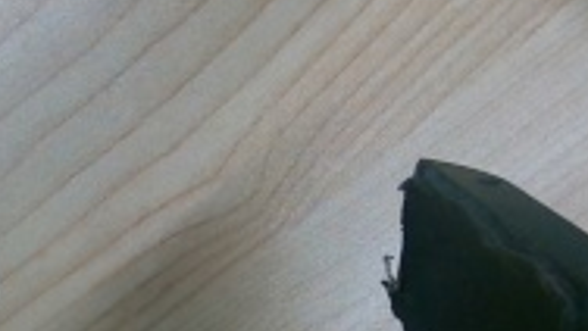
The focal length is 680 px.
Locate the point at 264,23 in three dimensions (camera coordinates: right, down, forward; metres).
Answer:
(-0.007, -0.031, 0.155)

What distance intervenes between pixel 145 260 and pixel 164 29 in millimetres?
51

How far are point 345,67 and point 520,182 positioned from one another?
1.81 inches

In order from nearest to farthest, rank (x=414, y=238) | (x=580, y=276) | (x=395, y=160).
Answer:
(x=580, y=276) < (x=414, y=238) < (x=395, y=160)

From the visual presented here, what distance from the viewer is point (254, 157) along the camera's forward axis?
15.0 centimetres

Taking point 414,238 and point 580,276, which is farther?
point 414,238

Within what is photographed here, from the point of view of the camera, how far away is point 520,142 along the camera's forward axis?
16.4 cm

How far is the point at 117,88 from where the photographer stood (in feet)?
0.476

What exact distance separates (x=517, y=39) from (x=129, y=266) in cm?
10.0

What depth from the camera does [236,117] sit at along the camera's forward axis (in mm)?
150

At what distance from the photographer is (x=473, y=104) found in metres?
0.163

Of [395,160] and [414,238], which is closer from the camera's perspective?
[414,238]

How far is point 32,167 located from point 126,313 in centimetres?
3.7

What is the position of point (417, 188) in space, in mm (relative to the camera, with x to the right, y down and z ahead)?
(18, 4, 108)

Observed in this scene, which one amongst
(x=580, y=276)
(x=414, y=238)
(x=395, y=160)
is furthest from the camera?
(x=395, y=160)

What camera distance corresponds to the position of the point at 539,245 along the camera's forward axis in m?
0.086

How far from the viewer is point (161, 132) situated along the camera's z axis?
0.146 meters

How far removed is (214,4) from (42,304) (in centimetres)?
7.6

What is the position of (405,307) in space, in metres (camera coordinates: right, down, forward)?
(0.017, 0.023, 0.113)

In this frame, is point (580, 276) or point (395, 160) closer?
point (580, 276)

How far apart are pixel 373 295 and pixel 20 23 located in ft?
0.318

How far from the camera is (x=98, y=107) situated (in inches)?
5.65

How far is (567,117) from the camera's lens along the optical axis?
0.548 ft
